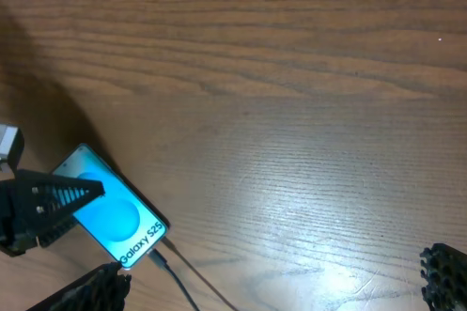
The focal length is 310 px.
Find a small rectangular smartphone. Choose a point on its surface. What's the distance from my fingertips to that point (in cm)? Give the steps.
Where the fingertips would meet: pixel (261, 279), depth ≈ 9.5 cm
Small rectangular smartphone: pixel (126, 225), depth ≈ 35.3 cm
Ahead = object depth − fingertip depth = 35.3 − 9.5 = 25.8 cm
Right of the fingertips ≈ -15.8 cm
Down from the fingertips ≈ 3.2 cm
Straight-line distance = √(ahead² + right² + down²) = √(25.8² + (-15.8)² + 3.2²) = 30.4 cm
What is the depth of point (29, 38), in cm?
34.1
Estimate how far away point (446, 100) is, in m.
0.240
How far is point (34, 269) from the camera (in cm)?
46.6
